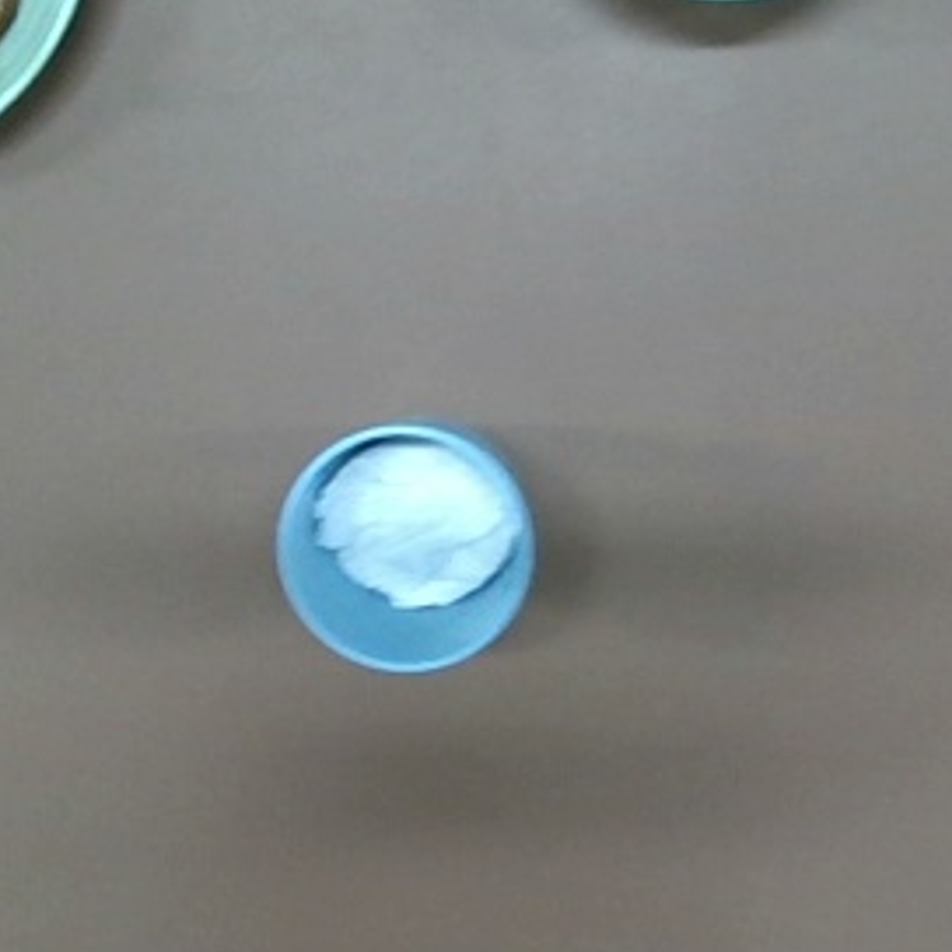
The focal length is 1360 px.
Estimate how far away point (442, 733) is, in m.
0.55
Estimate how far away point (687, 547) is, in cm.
52.9
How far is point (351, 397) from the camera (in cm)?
51.7
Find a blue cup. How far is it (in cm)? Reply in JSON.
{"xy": [400, 642], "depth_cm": 48.8}
